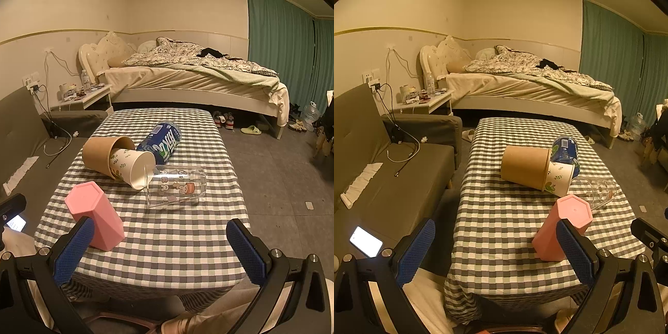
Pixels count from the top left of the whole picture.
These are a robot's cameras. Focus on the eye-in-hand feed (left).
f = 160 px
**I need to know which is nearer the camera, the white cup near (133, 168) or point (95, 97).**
Going with the white cup near (133, 168).

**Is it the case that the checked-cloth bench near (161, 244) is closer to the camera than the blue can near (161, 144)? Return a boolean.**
True

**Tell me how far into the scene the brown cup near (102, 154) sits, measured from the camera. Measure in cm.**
The depth is 27.2 centimeters.

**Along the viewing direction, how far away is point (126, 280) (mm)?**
Maybe 172 millimeters.

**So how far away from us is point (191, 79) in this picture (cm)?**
126.8 centimeters from the camera.

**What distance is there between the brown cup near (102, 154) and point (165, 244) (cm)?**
Straight line: 18.8 centimeters.

